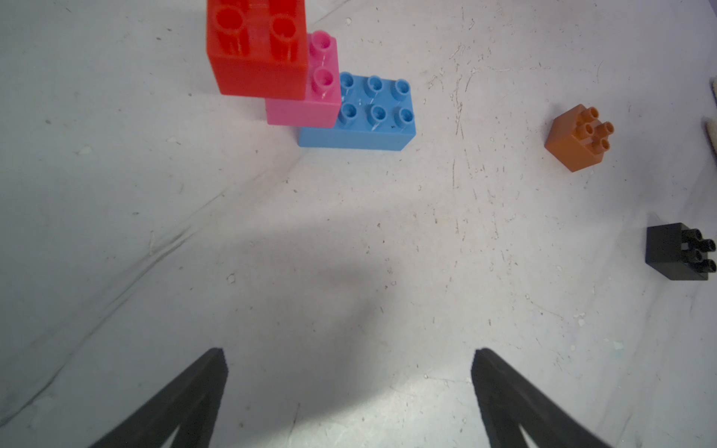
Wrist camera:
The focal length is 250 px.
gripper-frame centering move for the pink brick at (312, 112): 1 in left, 3 in up
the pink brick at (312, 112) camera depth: 4 in
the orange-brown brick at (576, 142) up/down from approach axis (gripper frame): 2 in up
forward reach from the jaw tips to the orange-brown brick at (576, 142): 5 in
